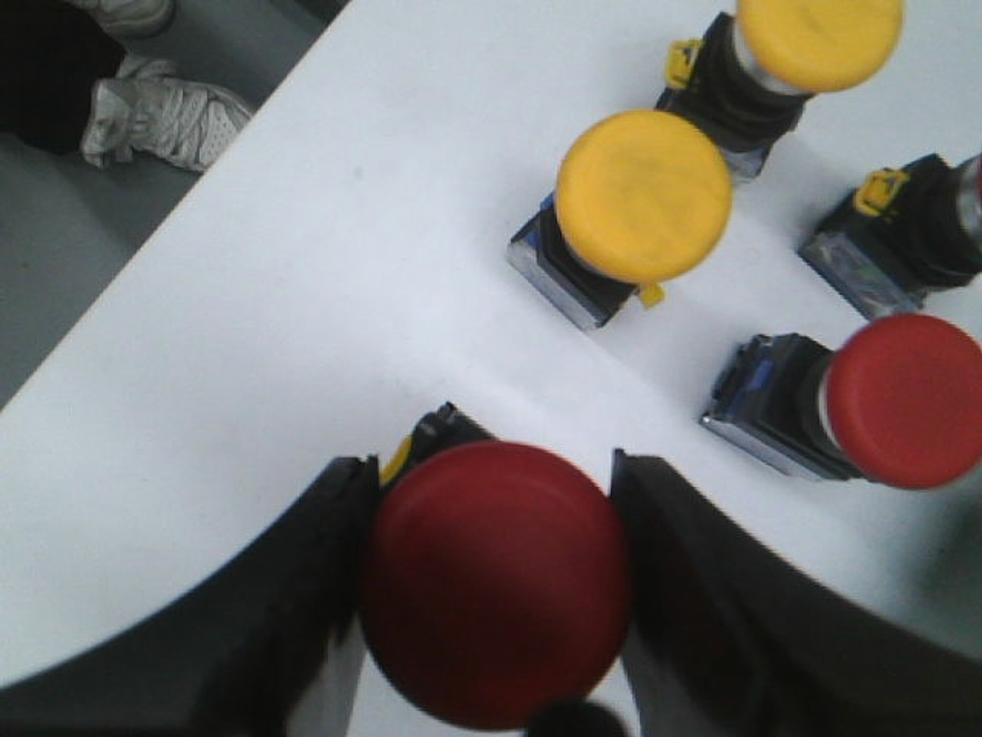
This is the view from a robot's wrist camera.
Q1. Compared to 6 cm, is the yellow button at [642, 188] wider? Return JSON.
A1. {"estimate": false}

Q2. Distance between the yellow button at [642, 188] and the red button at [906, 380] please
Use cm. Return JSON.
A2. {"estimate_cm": 6.9}

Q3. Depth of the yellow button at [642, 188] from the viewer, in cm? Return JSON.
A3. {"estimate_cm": 16.1}

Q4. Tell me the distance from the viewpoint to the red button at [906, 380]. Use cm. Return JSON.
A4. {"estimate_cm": 16.1}

